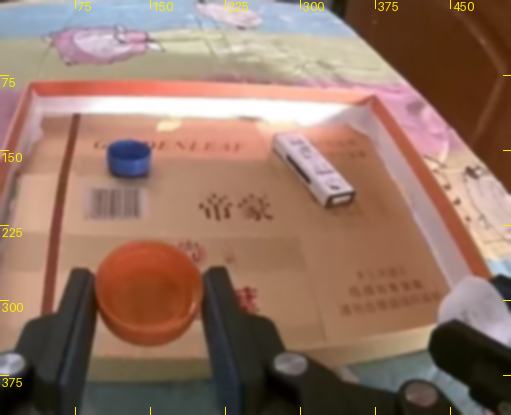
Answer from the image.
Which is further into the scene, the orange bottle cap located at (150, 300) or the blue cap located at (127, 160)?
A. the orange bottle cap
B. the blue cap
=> B
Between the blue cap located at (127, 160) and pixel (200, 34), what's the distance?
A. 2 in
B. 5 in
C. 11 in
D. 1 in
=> C
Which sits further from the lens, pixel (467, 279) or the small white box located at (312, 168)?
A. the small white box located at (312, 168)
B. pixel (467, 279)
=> A
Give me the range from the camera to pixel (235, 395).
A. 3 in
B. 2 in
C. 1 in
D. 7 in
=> A
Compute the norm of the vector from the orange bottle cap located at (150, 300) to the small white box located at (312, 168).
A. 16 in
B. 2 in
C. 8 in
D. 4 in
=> C
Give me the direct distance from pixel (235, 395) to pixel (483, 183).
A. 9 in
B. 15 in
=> B
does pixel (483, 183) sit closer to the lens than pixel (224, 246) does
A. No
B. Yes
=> A
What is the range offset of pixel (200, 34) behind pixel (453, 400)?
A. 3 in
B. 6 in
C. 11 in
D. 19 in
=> C
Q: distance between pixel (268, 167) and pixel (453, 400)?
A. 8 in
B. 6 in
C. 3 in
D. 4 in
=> A
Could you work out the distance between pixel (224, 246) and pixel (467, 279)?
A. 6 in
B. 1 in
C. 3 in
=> A
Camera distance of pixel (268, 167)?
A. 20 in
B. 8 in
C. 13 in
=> C
